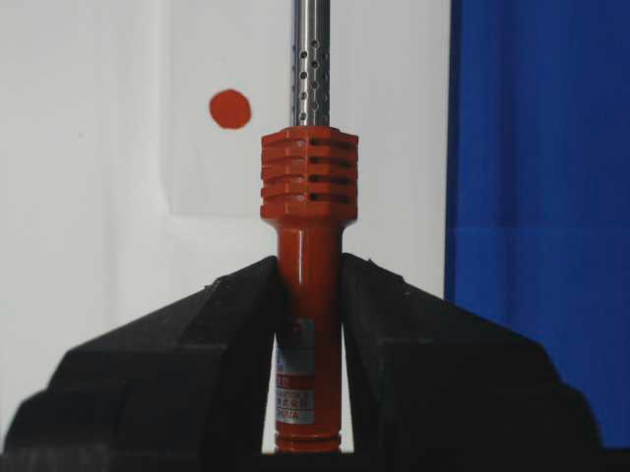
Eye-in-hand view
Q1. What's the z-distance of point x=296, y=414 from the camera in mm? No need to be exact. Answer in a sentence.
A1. Its depth is about 149 millimeters.

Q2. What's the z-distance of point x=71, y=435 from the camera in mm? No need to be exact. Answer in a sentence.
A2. Its depth is about 67 millimeters.

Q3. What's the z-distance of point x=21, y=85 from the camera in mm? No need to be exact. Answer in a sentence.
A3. Its depth is about 307 millimeters.

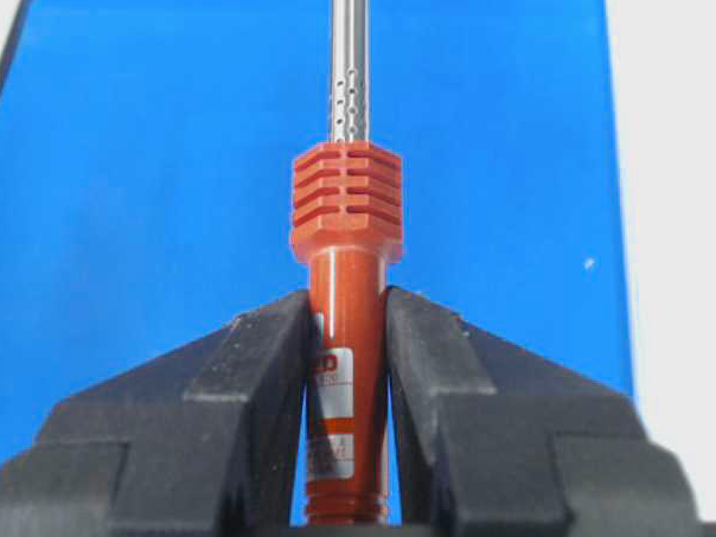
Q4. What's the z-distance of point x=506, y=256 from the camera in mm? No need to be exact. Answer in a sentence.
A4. Its depth is about 305 millimeters.

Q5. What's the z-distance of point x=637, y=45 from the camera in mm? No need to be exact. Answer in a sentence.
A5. Its depth is about 343 millimeters.

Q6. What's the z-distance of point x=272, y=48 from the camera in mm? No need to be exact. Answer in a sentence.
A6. Its depth is about 360 millimeters.

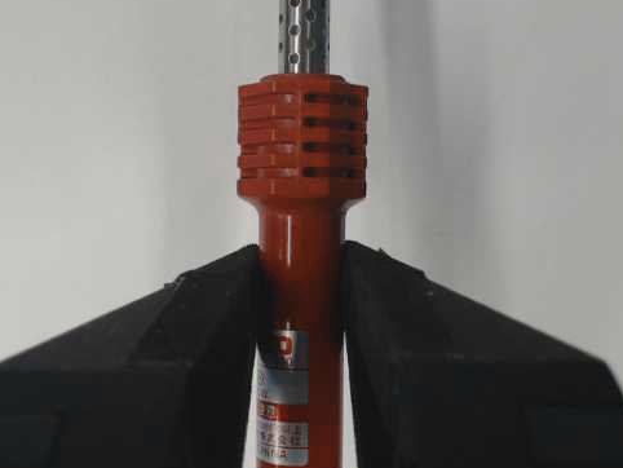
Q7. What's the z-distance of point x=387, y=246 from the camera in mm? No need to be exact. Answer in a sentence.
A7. Its depth is about 225 millimeters.

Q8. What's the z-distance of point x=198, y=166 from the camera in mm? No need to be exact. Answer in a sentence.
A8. Its depth is about 215 millimeters.

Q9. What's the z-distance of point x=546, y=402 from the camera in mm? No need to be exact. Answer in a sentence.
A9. Its depth is about 78 millimeters.

